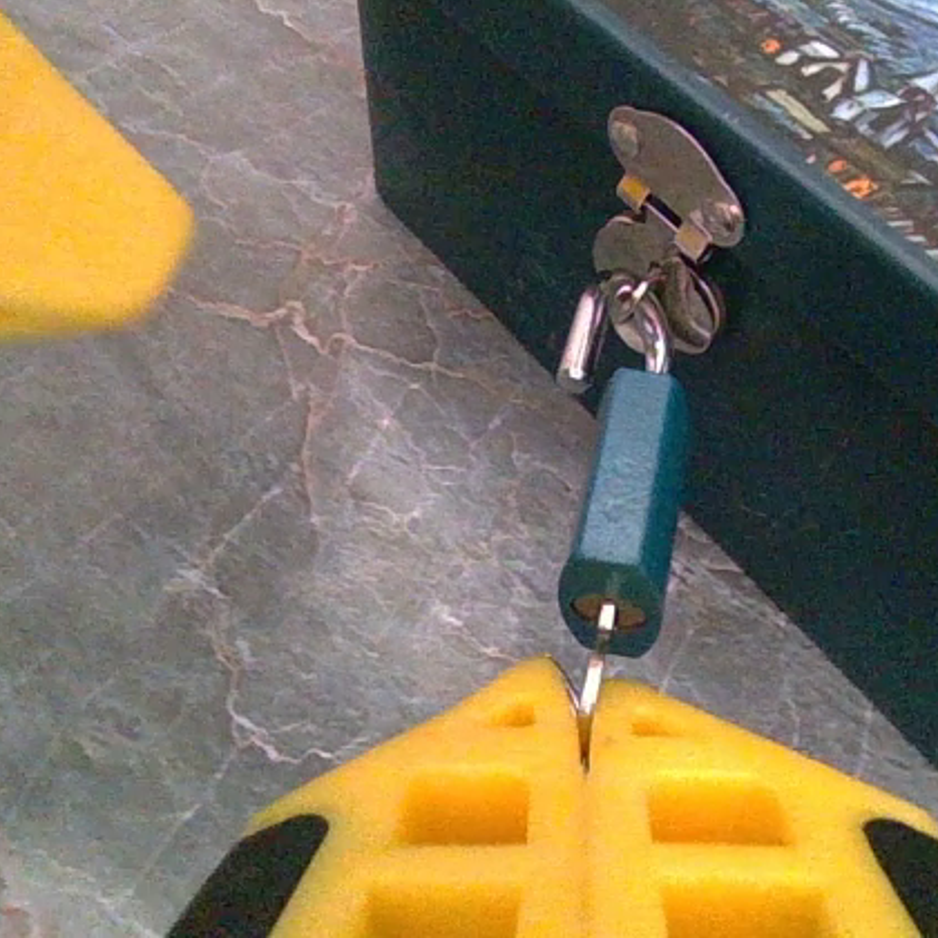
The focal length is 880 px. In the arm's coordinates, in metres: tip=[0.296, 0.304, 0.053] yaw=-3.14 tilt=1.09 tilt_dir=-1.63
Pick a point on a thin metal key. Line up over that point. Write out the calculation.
Thin metal key: pixel (592, 677)
Where the gripper would land: (568, 796)
Offset right in the image ~ -0.002 m
Offset up in the image ~ 0.003 m
Image right, in the arm's axes = (cos(yaw), sin(yaw)) = (cos(-3.14), sin(-3.14)) = (-1.000, -0.002)
Image up, in the arm's axes = (-sin(yaw), cos(yaw)) = (0.002, -1.000)
Move = offset right * image right + offset up * image up = -0.002 * (-1.000, -0.002) + 0.003 * (0.002, -1.000) = (0.002, -0.003) m
Target = tip + move = (0.296, 0.304) + (0.002, -0.003) = (0.298, 0.301) m
Length of the move = sqrt(0.002**2 + (-0.003)**2) = 0.004 m
Lined up before moving (within 0.02 m)? 0.004 < 0.02, so yes
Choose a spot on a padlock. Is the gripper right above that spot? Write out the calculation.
Padlock: pixel (626, 494)
Where the gripper would land: (568, 796)
Offset right in the image ~ 0.000 m
Offset up in the image ~ 0.018 m
Image right, in the arm's axes = (cos(yaw), sin(yaw)) = (cos(-3.14), sin(-3.14)) = (-1.000, -0.002)
Image up, in the arm's axes = (-sin(yaw), cos(yaw)) = (0.002, -1.000)
Move = offset right * image right + offset up * image up = 0.000 * (-1.000, -0.002) + 0.018 * (0.002, -1.000) = (0.000, -0.018) m
Target = tip + move = (0.296, 0.304) + (0.000, -0.018) = (0.296, 0.286) m
Length of the move = sqrt(0.000**2 + (-0.018)**2) = 0.018 m
Lined up (within 0.02 m)? 0.018 < 0.02, so yes
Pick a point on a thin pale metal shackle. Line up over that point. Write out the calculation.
Thin pale metal shackle: pixel (584, 340)
Where the gripper would land: (568, 796)
Offset right in the image ~ -0.004 m
Offset up in the image ~ 0.042 m
Image right, in the arm's axes = (cos(yaw), sin(yaw)) = (cos(-3.14), sin(-3.14)) = (-1.000, -0.002)
Image up, in the arm's axes = (-sin(yaw), cos(yaw)) = (0.002, -1.000)
Move = offset right * image right + offset up * image up = -0.004 * (-1.000, -0.002) + 0.042 * (0.002, -1.000) = (0.004, -0.042) m
Target = tip + move = (0.296, 0.304) + (0.004, -0.042) = (0.300, 0.262) m
Length of the move = sqrt(0.004**2 + (-0.042)**2) = 0.042 m
Lined up before moving (within 0.02 m)? 0.042 >= 0.02, so no
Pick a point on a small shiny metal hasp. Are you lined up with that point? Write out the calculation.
Small shiny metal hasp: pixel (675, 179)
Where the gripper would land: (568, 796)
Offset right in the image ~ 0.005 m
Offset up in the image ~ 0.053 m
Image right, in the arm's axes = (cos(yaw), sin(yaw)) = (cos(-3.14), sin(-3.14)) = (-1.000, -0.002)
Image up, in the arm's axes = (-sin(yaw), cos(yaw)) = (0.002, -1.000)
Move = offset right * image right + offset up * image up = 0.005 * (-1.000, -0.002) + 0.053 * (0.002, -1.000) = (-0.005, -0.053) m
Target = tip + move = (0.296, 0.304) + (-0.005, -0.053) = (0.291, 0.251) m
Length of the move = sqrt((-0.005)**2 + (-0.053)**2) = 0.053 m
Lined up (within 0.02 m)? 0.053 >= 0.02, so no
